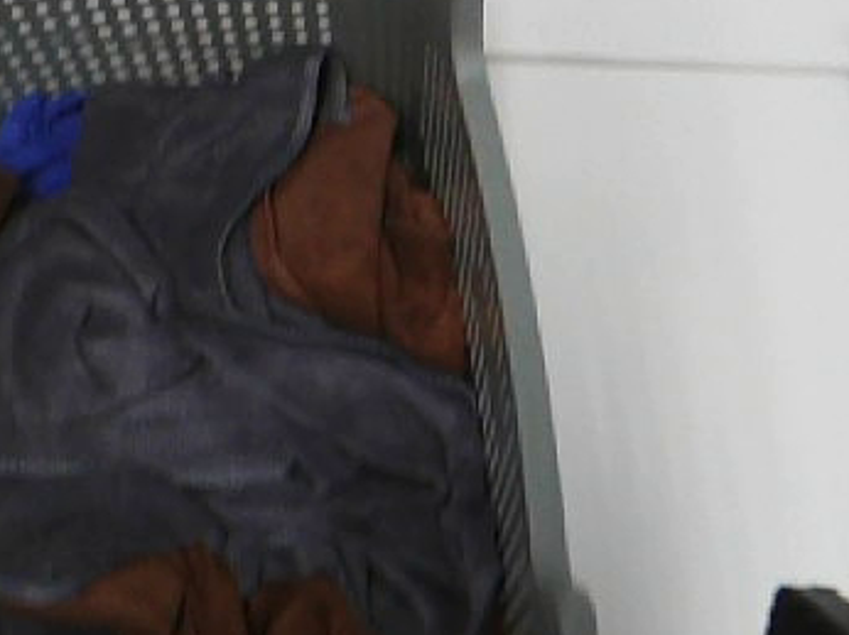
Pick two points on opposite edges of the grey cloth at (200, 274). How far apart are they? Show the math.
Actual span ≈ 19.8 cm
Edges: (169, 547), (222, 87)
Apparent span = sqrt((222 - 169)^2 + (547 - 87)^2) = 463 px
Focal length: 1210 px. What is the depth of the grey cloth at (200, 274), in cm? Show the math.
Distance = focal length * actual span / apparent span = 1210 * 19.8 / 463 = 51.7 cm
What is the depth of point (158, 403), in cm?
48.2
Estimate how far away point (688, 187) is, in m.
0.57
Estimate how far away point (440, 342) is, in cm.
50.3
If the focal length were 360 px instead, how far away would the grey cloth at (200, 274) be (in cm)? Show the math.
Distance = focal length * actual span / apparent span = 360 * 19.8 / 463 = 15.4 cm
